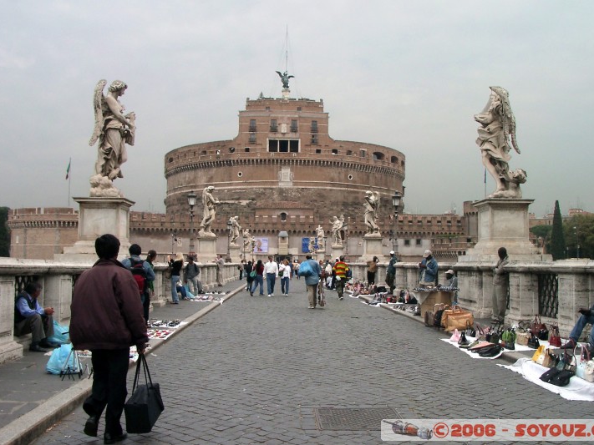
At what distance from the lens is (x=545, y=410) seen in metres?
5.18

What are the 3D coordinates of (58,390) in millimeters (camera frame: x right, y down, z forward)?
(-2037, 1437, 5526)

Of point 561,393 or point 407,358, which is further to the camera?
point 407,358

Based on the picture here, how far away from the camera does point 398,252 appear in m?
79.8

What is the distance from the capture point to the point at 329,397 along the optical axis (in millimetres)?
5654

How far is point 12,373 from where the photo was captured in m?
6.14

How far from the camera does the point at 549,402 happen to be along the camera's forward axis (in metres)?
5.45

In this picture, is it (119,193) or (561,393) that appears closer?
(561,393)

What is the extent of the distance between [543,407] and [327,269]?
25.1 m

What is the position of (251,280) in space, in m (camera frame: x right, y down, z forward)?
(-1.50, 1.95, 21.45)

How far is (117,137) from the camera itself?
1112 centimetres

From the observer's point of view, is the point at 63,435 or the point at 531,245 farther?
the point at 531,245

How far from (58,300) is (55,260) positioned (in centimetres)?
277

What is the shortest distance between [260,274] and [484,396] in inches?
636

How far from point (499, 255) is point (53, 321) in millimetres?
6784

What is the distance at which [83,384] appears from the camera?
5775 millimetres

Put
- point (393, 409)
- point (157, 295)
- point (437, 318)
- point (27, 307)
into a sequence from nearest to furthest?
point (393, 409) < point (27, 307) < point (437, 318) < point (157, 295)

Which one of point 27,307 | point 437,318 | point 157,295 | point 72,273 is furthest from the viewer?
point 157,295

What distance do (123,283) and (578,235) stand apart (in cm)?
6983

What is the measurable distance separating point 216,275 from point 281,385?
69.5 ft

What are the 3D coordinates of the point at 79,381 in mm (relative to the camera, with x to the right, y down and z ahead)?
(-1984, 1457, 5897)

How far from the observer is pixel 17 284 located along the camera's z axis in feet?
24.3

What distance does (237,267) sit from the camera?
4065cm
